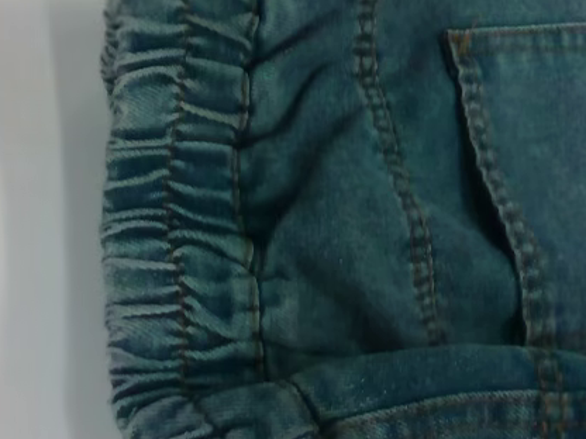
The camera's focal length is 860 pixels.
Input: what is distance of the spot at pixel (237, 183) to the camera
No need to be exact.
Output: Roughly 242 mm.
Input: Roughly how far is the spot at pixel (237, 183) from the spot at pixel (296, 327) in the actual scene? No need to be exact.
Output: Roughly 44 mm.
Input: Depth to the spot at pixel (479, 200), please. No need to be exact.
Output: Roughly 289 mm.
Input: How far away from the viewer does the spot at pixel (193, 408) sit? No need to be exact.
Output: Roughly 217 mm.
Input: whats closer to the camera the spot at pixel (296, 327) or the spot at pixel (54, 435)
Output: The spot at pixel (54, 435).
